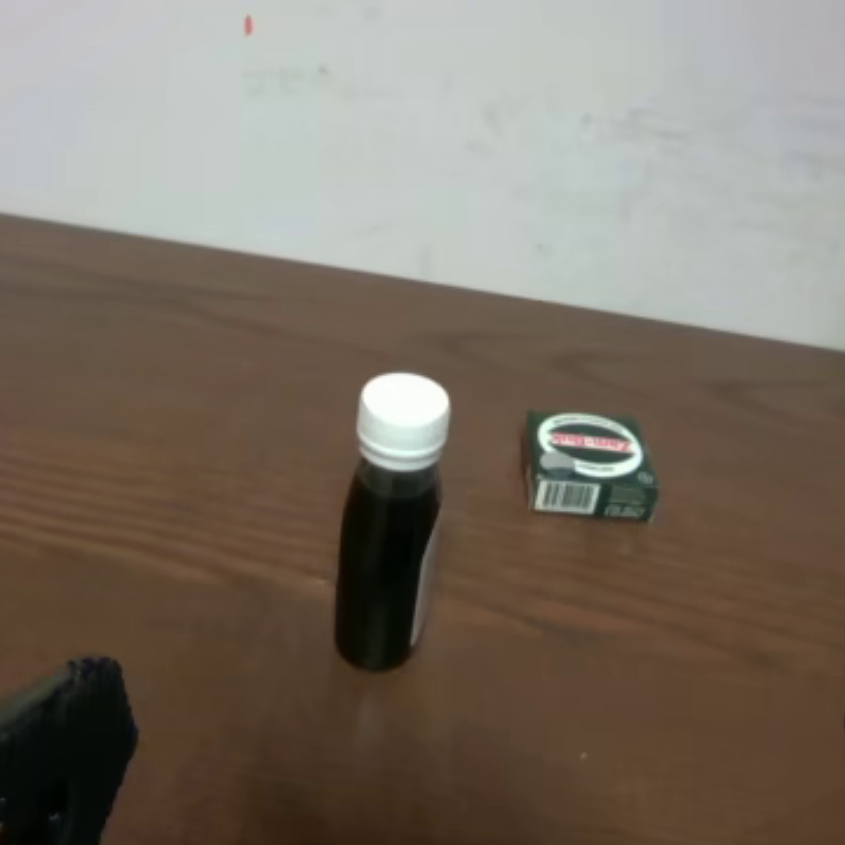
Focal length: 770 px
**Turned upside down by a half turn, would the image show the dark green Zam-Buk box at pixel <590, 472> in its left half?**
yes

**To push the dark green Zam-Buk box at pixel <590, 472> off the nearer of the photo's left and right edges, which side of it do I poke, left or right?**
left

